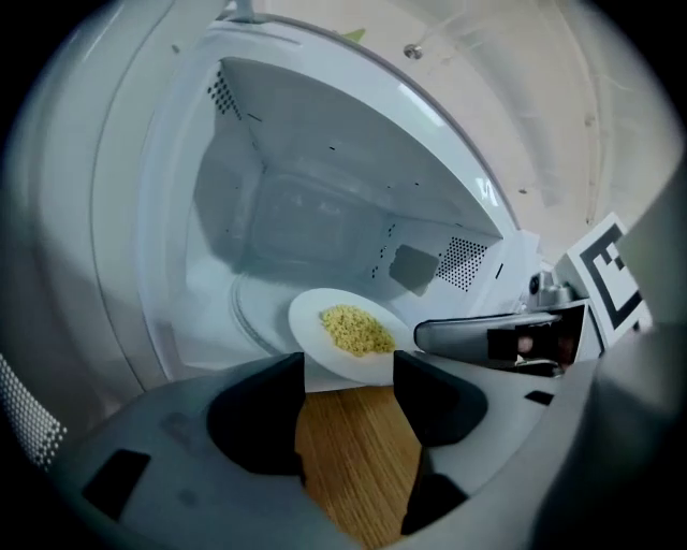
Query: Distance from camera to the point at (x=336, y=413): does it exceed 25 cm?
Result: nope
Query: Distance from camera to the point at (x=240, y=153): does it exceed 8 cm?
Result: yep
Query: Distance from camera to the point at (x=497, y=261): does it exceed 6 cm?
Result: yep
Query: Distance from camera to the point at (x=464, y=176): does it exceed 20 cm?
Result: nope
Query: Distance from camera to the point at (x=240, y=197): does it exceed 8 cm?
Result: yep
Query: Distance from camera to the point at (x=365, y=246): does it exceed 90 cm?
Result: nope
